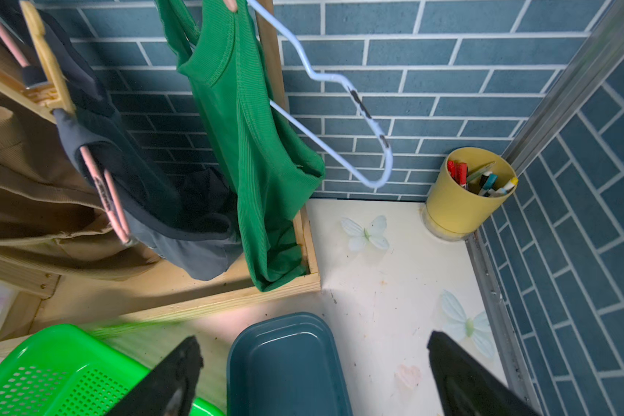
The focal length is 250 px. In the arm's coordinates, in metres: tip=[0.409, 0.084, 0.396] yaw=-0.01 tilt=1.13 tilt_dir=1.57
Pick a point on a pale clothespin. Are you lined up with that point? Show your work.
Pale clothespin: pixel (48, 97)
Where the gripper would land if lowered straight down: (316, 395)
Gap right in the picture ≈ -0.165 m
Gap up in the picture ≈ 0.125 m
Picture right, in the arm's axes = (cos(yaw), sin(yaw)) = (cos(-0.01), sin(-0.01)) = (1.000, -0.010)
Picture up, in the arm's axes = (-sin(yaw), cos(yaw)) = (0.010, 1.000)
Move = gap right × picture right + gap up × picture up = -0.165 × (1.000, -0.010) + 0.125 × (0.010, 1.000) = (-0.164, 0.127) m
New position = tip + move = (0.409, 0.084) + (-0.164, 0.127) = (0.245, 0.211) m
Distance to move = √((-0.164)² + 0.127²) = 0.207 m
Lined up (within 0.02 m)? 0.207 ≥ 0.02, so no
